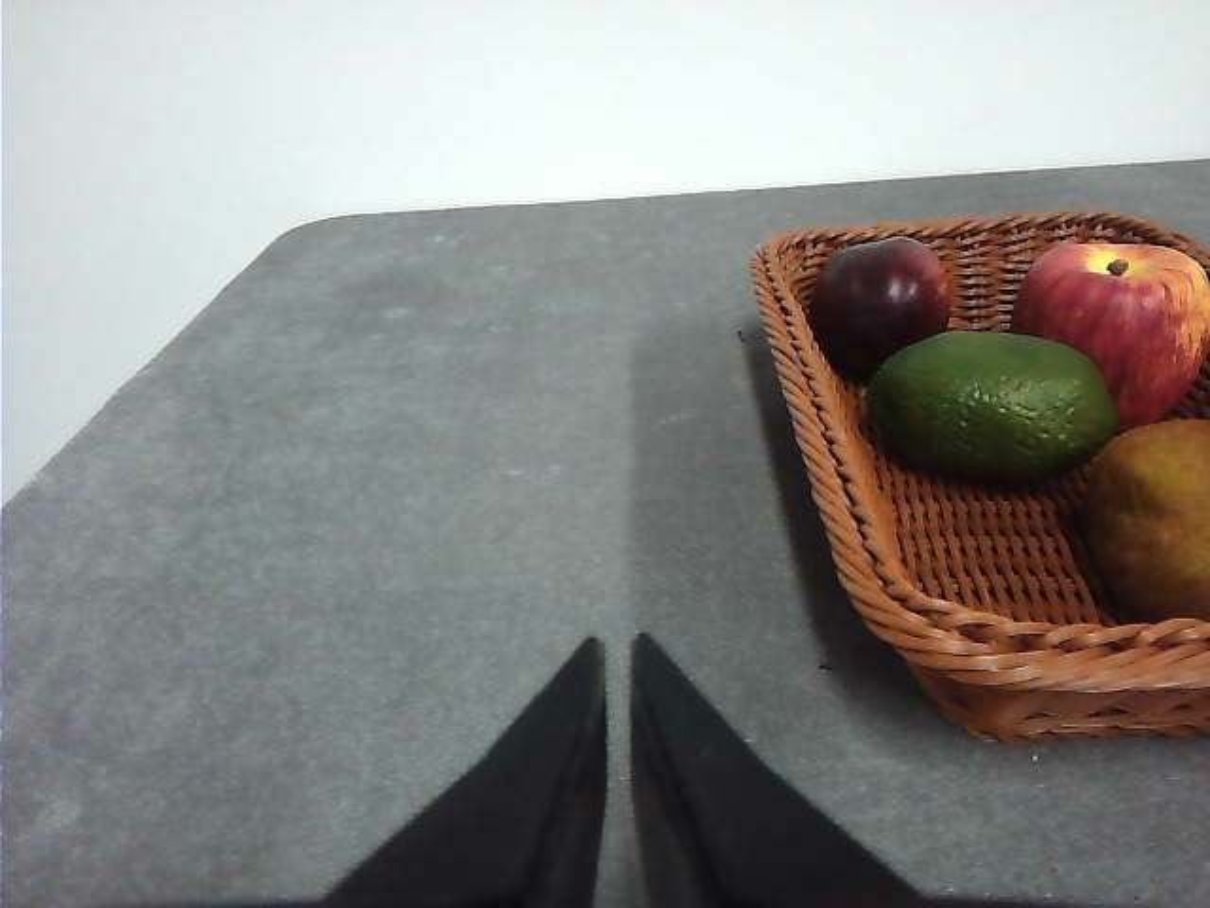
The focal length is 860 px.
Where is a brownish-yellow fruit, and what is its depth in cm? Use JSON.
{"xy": [1148, 481], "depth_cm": 24.8}
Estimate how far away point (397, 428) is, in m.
0.413
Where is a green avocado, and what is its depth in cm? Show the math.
Position in the image: (968, 405)
Edge pixels: (986, 480), (997, 333)
Size in pixels = sqrt((997 - 986)^2 + (480 - 333)^2) = 147 px
Actual size ≈ 5.4 cm
Depth = focal length * actual size / size in pixels = 860 * 5.4 / 147 = 31.6 cm
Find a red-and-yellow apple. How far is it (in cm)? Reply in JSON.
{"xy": [1127, 303], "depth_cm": 31.4}
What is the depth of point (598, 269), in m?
0.581
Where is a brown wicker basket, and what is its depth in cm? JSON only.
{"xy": [968, 576], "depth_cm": 28.3}
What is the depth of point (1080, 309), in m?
0.322
